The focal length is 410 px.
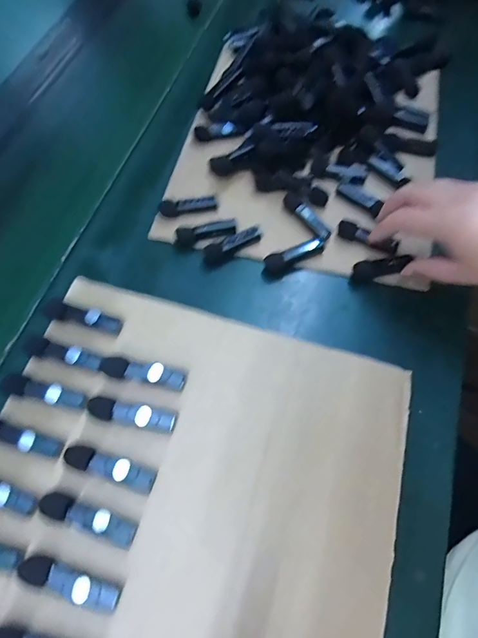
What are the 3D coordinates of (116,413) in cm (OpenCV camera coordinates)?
(-9.0, 7.0, 30.6)

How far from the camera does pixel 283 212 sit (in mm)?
449

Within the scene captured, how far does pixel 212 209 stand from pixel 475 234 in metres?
0.254

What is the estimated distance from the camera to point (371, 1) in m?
0.642

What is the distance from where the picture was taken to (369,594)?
26.9cm

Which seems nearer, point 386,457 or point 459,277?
point 386,457

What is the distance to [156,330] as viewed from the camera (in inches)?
13.44

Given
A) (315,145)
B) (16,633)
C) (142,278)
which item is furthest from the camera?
(315,145)

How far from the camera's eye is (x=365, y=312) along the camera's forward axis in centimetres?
40.6

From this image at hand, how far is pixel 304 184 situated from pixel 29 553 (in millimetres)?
406

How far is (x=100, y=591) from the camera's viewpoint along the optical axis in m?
0.256

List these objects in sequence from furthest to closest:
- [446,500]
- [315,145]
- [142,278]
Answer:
[315,145], [142,278], [446,500]

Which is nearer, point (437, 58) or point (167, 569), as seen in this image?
point (167, 569)

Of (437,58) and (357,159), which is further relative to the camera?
(437,58)

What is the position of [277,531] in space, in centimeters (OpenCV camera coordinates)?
(2.7, 15.0, 29.0)

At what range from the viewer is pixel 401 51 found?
21.95 inches

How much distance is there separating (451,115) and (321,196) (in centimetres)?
27.4

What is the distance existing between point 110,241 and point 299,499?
1.004 feet

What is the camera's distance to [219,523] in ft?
0.948

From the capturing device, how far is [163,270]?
1.356 feet

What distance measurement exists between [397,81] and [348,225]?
0.257m

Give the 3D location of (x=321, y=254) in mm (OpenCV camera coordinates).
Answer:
(85, -67, 429)

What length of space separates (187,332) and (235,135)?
26.9 cm
